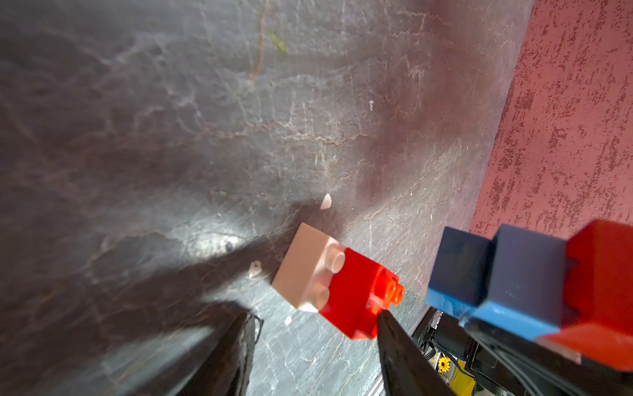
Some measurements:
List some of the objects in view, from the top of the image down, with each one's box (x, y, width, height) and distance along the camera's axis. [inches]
- beige toy block: [272, 223, 74, 89]; 3.8 in
- blue toy block: [472, 225, 94, 115]; 3.1 in
- blue toy block: [426, 227, 65, 92]; 3.9 in
- red toy block: [319, 248, 85, 91]; 3.9 in
- yellow flower: [438, 356, 12, 17]; 15.5 in

